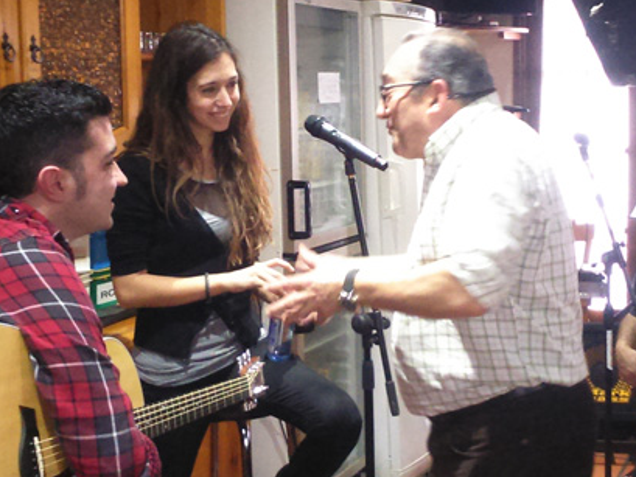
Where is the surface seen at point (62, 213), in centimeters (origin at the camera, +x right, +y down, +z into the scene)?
(-45, -4, 186)

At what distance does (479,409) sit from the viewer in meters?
1.91

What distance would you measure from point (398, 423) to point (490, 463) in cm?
205

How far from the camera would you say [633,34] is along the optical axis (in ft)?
12.0

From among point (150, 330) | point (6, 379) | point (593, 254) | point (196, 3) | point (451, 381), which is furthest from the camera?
point (593, 254)

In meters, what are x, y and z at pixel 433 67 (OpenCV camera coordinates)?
(0.22, -0.33, 1.99)

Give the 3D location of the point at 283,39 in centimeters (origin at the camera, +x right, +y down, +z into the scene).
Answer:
(-11, -63, 329)

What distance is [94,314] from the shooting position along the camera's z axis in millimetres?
1673

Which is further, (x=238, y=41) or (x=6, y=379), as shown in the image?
(x=238, y=41)

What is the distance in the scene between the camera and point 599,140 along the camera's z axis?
578 cm

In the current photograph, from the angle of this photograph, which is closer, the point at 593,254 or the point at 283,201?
the point at 283,201

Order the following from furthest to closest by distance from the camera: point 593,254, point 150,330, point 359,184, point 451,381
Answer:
point 593,254 > point 359,184 > point 150,330 > point 451,381

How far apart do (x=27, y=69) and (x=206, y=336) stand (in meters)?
0.78

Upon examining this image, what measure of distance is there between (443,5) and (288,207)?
222cm

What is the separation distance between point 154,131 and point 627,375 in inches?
73.8

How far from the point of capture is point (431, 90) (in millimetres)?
1994

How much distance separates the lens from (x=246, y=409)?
2416 mm

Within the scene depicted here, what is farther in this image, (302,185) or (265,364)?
(302,185)

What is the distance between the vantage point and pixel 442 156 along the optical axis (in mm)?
1971

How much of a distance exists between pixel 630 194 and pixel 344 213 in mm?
2406

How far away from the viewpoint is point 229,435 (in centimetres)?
322

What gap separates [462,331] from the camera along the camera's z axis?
1.90 meters

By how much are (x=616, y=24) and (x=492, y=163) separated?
208 centimetres
